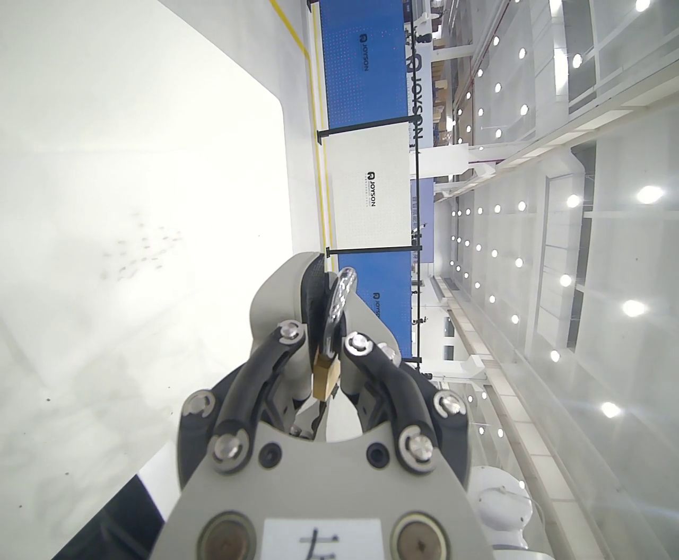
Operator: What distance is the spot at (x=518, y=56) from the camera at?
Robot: Roughly 6.54 metres.
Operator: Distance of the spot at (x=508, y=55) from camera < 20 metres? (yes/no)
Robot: yes
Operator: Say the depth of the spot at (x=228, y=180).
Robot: That's 0.46 metres.
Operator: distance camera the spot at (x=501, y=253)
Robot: It's roughly 8.62 metres from the lens.
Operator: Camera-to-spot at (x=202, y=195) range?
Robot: 0.40 metres.
